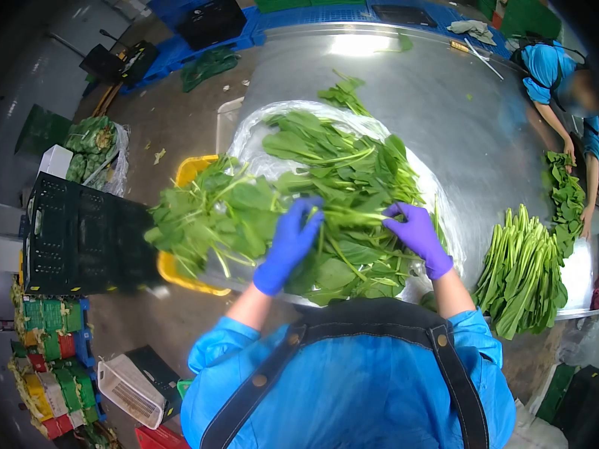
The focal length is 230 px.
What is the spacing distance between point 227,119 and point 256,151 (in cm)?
90.2

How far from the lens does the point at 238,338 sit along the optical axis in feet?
1.040

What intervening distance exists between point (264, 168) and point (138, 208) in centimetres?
122.7

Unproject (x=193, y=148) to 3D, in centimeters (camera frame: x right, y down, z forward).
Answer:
(-93.0, -68.8, 183.2)

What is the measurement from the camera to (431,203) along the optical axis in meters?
0.506

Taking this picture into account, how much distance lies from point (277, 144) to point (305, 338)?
1.696ft

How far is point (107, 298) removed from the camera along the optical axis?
159.0 centimetres

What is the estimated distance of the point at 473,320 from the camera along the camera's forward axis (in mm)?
283

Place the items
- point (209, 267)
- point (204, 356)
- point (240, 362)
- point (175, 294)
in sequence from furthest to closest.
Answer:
point (175, 294), point (209, 267), point (204, 356), point (240, 362)

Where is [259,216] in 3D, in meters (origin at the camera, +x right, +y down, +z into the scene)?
(-0.093, -0.019, 0.534)

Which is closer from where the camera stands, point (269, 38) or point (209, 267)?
point (209, 267)

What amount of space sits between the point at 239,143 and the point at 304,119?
20.0 cm

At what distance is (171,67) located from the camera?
1754 mm

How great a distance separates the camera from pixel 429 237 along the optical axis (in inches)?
13.26

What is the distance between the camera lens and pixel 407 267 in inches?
19.11

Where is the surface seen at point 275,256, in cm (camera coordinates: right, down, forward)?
(-3.6, 4.8, 34.7)

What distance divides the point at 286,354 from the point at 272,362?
0.019m

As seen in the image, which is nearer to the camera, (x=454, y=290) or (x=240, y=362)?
(x=240, y=362)

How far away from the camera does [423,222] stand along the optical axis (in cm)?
34.4

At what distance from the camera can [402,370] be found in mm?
192

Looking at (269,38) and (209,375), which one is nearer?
(209,375)

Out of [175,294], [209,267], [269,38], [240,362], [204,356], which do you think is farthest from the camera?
[175,294]

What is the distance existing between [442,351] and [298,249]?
247 mm
